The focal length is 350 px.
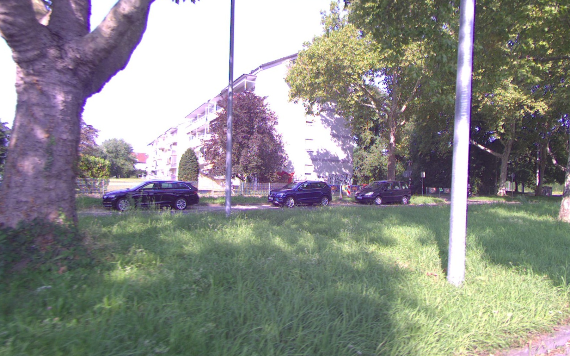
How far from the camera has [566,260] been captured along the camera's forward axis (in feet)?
17.3

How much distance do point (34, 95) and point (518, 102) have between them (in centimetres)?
4722

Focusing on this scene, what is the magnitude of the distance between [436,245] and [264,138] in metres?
24.2

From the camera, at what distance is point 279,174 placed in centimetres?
3693

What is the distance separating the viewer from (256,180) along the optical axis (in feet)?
118

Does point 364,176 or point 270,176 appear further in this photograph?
point 364,176

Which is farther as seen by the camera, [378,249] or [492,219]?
[492,219]

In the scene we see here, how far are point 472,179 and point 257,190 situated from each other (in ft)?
111

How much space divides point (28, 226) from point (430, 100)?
715 centimetres

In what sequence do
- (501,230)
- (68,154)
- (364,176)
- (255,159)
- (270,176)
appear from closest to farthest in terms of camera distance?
(68,154)
(501,230)
(255,159)
(270,176)
(364,176)

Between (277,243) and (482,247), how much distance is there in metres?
3.47

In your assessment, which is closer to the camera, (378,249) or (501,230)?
(378,249)

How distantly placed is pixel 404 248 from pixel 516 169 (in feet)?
206

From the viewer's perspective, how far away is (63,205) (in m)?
4.24

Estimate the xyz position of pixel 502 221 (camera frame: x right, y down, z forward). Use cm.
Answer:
(590, 113, 939)

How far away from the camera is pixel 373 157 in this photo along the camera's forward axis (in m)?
56.6

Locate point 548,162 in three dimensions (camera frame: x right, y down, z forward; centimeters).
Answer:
(4430, -251, 5810)

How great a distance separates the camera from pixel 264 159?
31029 millimetres

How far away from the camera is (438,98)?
740 centimetres

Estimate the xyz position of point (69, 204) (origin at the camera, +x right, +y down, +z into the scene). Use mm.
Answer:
(-2667, 314, 4317)

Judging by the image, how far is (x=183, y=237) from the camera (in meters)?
6.26

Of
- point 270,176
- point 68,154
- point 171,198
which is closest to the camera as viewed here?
point 68,154

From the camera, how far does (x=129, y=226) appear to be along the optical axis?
7.41 m
